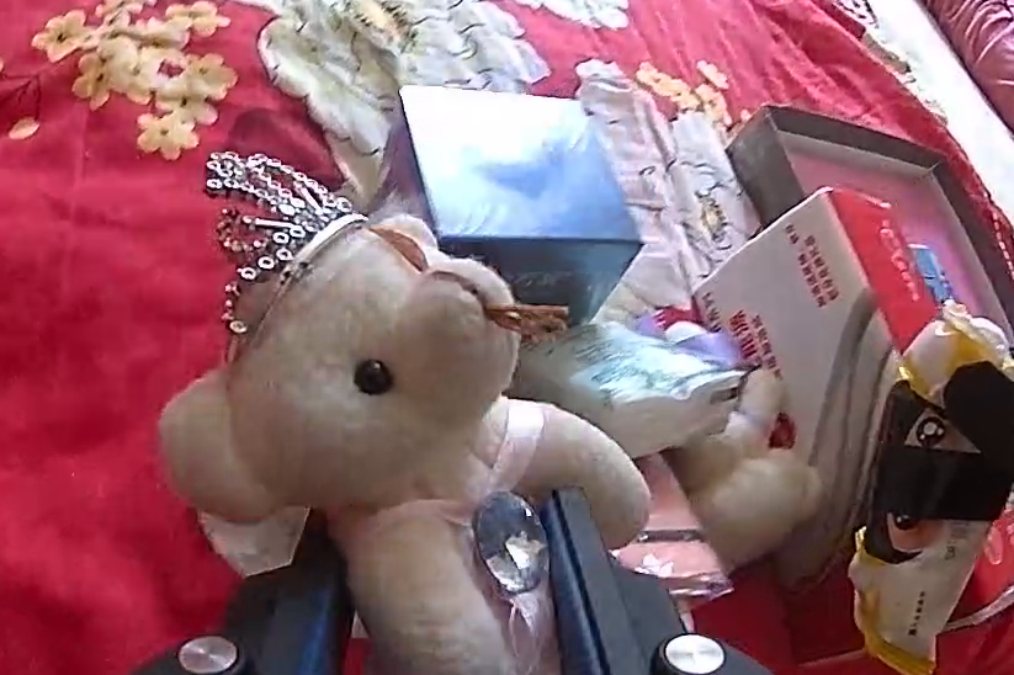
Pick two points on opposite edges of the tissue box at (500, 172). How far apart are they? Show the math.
True size: about 9.3 cm
Endpoints: (401, 113), (636, 254)
Size in the image = sqrt((636 - 401)^2 + (254 - 113)^2) = 274 px
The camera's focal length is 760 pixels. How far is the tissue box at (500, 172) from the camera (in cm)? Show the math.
Depth = focal length * true size / size in the image = 760 * 9.3 / 274 = 25.8 cm
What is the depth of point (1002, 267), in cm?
44.1
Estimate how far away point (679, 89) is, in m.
0.420
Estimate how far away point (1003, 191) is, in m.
0.596
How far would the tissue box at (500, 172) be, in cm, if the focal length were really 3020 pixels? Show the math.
Depth = focal length * true size / size in the image = 3020 * 9.3 / 274 = 102.5 cm
